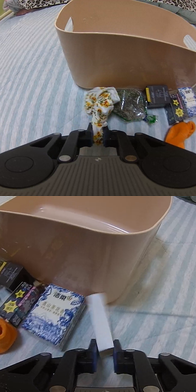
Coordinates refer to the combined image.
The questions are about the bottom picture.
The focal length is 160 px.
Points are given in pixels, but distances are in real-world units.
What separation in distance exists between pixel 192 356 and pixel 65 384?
16.0cm

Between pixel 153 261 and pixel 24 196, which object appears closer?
pixel 153 261

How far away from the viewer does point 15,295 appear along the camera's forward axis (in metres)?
0.165

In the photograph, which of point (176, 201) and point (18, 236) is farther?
point (176, 201)

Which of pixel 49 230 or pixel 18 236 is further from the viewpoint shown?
pixel 18 236

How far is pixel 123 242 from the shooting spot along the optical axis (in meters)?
0.102

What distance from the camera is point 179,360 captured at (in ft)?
0.247

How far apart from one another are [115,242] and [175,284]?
0.494 feet

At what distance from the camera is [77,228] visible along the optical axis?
9.9 centimetres

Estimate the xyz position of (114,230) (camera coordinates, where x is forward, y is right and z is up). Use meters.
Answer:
(0.277, 0.028, 0.119)

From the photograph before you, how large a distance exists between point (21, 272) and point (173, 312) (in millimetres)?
194

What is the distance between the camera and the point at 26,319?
15.1 cm

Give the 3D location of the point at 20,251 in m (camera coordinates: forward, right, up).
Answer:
(0.155, -0.084, 0.048)

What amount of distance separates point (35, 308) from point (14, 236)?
3.09 inches

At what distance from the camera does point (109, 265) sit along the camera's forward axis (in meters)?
0.125

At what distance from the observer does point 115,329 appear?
0.170 m

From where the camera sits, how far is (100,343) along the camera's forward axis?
0.397 feet
